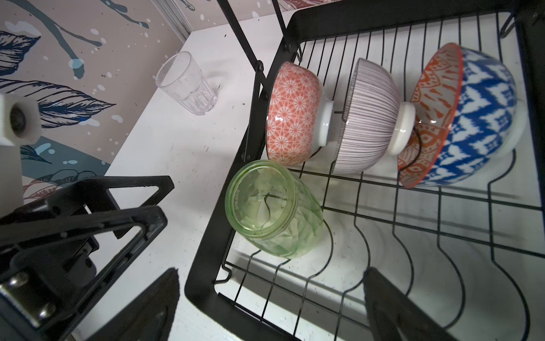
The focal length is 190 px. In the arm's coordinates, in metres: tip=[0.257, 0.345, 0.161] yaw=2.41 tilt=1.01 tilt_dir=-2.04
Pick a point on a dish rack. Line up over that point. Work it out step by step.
Dish rack: at (453, 242)
Where the gripper would land: (319, 276)
Offset right in the image ≈ 0.126 m
Offset up in the image ≈ 0.024 m
Image right, in the arm's axes = (cos(yaw), sin(yaw)) = (cos(2.41), sin(2.41)) = (-0.744, 0.668)
Image up, in the arm's axes = (-sin(yaw), cos(yaw)) = (-0.668, -0.744)
Move = offset right × image right + offset up × image up = 0.126 × (-0.744, 0.668) + 0.024 × (-0.668, -0.744) = (-0.110, 0.066) m
Goal = tip + move = (0.257, 0.345) + (-0.110, 0.066) = (0.147, 0.411) m
Distance to move = √((-0.110)² + 0.066²) = 0.128 m
Lined up already (within 0.02 m)? 0.128 ≥ 0.02, so no
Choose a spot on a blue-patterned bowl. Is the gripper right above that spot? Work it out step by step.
Blue-patterned bowl: at (464, 96)
Where the gripper would land: (319, 276)
Offset right in the image ≈ 0.124 m
Offset up in the image ≈ 0.094 m
Image right, in the arm's axes = (cos(yaw), sin(yaw)) = (cos(2.41), sin(2.41)) = (-0.744, 0.668)
Image up, in the arm's axes = (-sin(yaw), cos(yaw)) = (-0.668, -0.744)
Move = offset right × image right + offset up × image up = 0.124 × (-0.744, 0.668) + 0.094 × (-0.668, -0.744) = (-0.155, 0.013) m
Goal = tip + move = (0.257, 0.345) + (-0.155, 0.013) = (0.102, 0.358) m
Distance to move = √((-0.155)² + 0.013²) = 0.156 m
Lined up (within 0.02 m)? 0.156 ≥ 0.02, so no
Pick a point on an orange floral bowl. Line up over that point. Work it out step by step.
Orange floral bowl: at (299, 105)
Where the gripper would land: (319, 276)
Offset right in the image ≈ 0.016 m (measured in the arm's xy plane; from this camera angle, the point appears left of the landing spot)
Offset up in the image ≈ 0.134 m
Image right, in the arm's axes = (cos(yaw), sin(yaw)) = (cos(2.41), sin(2.41)) = (-0.744, 0.668)
Image up, in the arm's axes = (-sin(yaw), cos(yaw)) = (-0.668, -0.744)
Move = offset right × image right + offset up × image up = 0.016 × (-0.744, 0.668) + 0.134 × (-0.668, -0.744) = (-0.101, -0.089) m
Goal = tip + move = (0.257, 0.345) + (-0.101, -0.089) = (0.156, 0.256) m
Distance to move = √((-0.101)² + (-0.089)²) = 0.135 m
Lined up already (within 0.02 m)? 0.135 ≥ 0.02, so no
